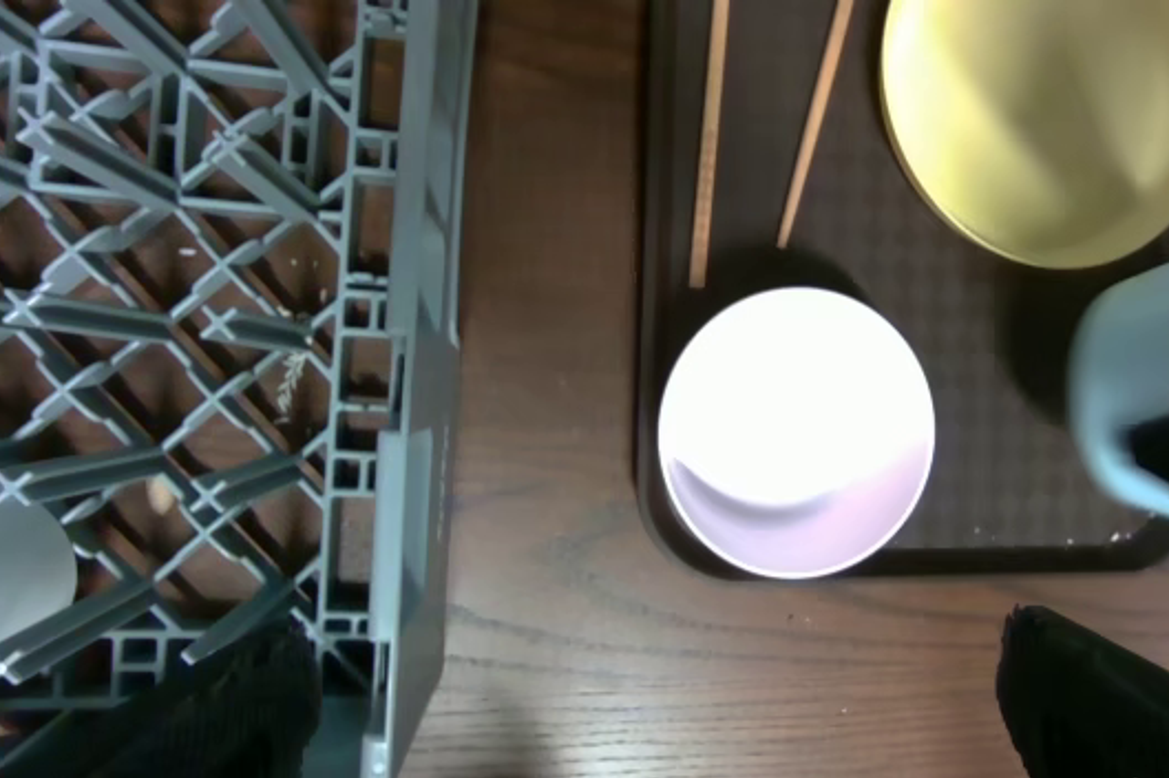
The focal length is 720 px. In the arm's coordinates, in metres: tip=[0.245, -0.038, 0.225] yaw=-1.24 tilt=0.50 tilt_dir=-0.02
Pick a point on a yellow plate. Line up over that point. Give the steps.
Yellow plate: pixel (1050, 96)
Where the gripper would land: (548, 476)
Error right in the picture ≈ 0.250 m
Error up in the picture ≈ 0.191 m
Picture right, in the arm's axes = (cos(yaw), sin(yaw)) = (cos(-1.24), sin(-1.24)) = (0.325, -0.946)
Picture up, in the arm's axes = (-sin(yaw), cos(yaw)) = (0.946, 0.325)
Move = error right × picture right + error up × picture up = 0.250 × (0.325, -0.946) + 0.191 × (0.946, 0.325) = (0.262, -0.174) m
New position = tip + move = (0.245, -0.038) + (0.262, -0.174) = (0.507, -0.212) m
Length of the move = √(0.262² + (-0.174)²) = 0.315 m
Lined up before the move (within 0.02 m)? 0.315 ≥ 0.02, so no
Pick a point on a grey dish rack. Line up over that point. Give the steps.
Grey dish rack: pixel (259, 153)
Where the gripper would land: (548, 476)
Error right in the picture ≈ -0.099 m
Error up in the picture ≈ 0.114 m
Picture right, in the arm's axes = (cos(yaw), sin(yaw)) = (cos(-1.24), sin(-1.24)) = (0.325, -0.946)
Picture up, in the arm's axes = (-sin(yaw), cos(yaw)) = (0.946, 0.325)
Move = error right × picture right + error up × picture up = -0.099 × (0.325, -0.946) + 0.114 × (0.946, 0.325) = (0.076, 0.131) m
New position = tip + move = (0.245, -0.038) + (0.076, 0.131) = (0.321, 0.093) m
Length of the move = √(0.076² + 0.131²) = 0.151 m
Lined up before the move (within 0.02 m)? 0.151 ≥ 0.02, so no
